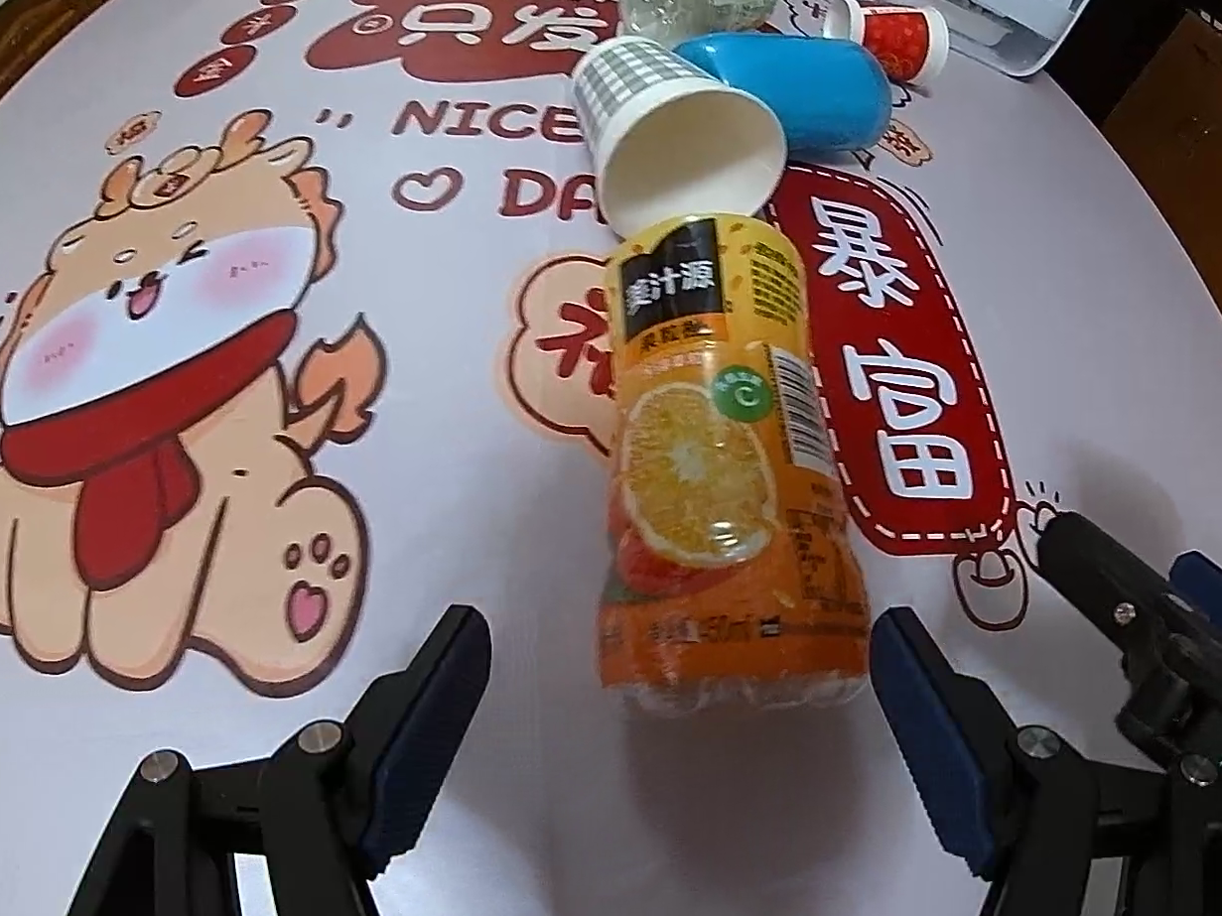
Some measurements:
For the orange juice bottle near <734, 589>, the width is 0.051 m.
The red paper cup near <910, 39> and the orange juice bottle near <734, 589> are 0.424 m apart.
Seen from the camera, of the red paper cup near <910, 39> and the blue cup near <827, 92> the further one is the red paper cup.
